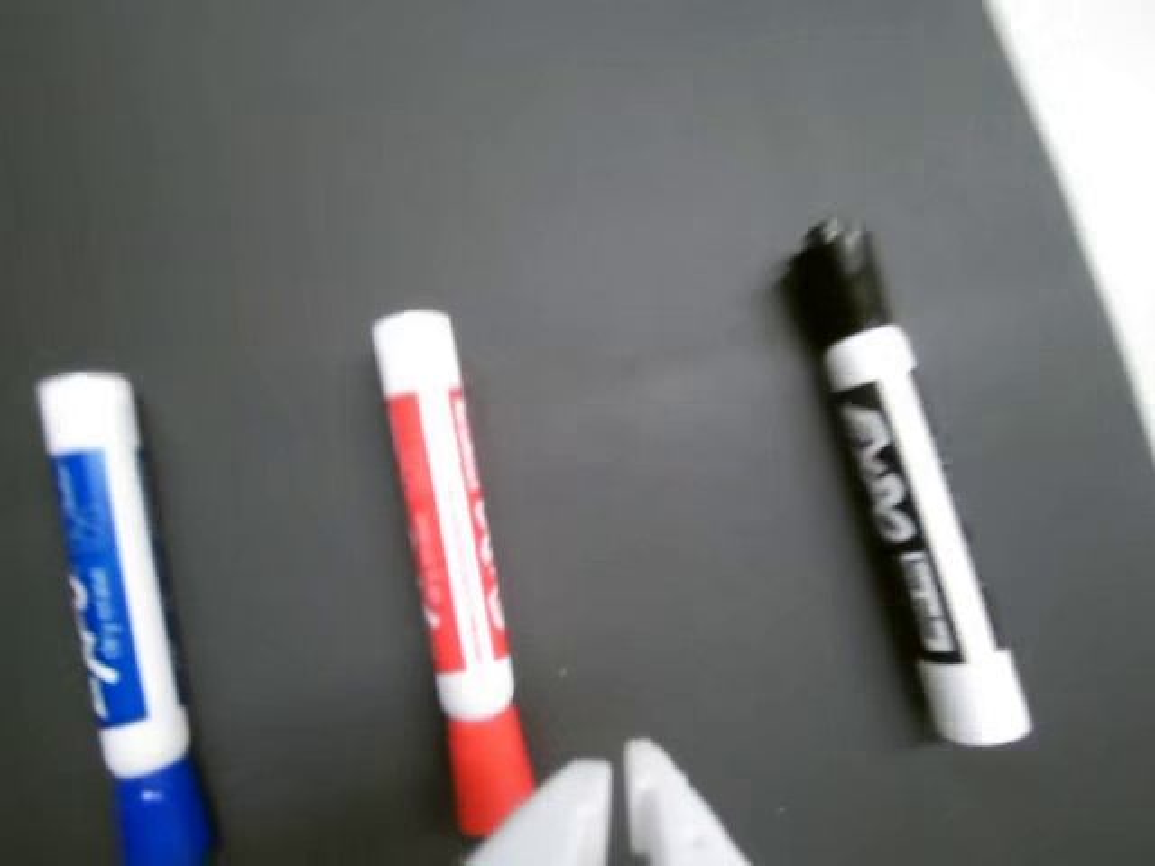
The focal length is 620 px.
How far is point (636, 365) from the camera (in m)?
0.151
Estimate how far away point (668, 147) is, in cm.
15.6
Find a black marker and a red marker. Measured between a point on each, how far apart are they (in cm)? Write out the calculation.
Black marker: at (968, 675), depth ≈ 12.5 cm
Red marker: at (415, 347), depth ≈ 13.5 cm
Difference across the image ≈ 13.1 cm
Depth difference = 13.5 - 12.5 = 1.0 cm
Distance = √(difference across the image² + depth difference²) = √(13.1² + 1.0²) = 13.1 cm
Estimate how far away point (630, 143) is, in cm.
15.7
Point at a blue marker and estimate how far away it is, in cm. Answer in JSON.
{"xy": [85, 406], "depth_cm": 14.2}
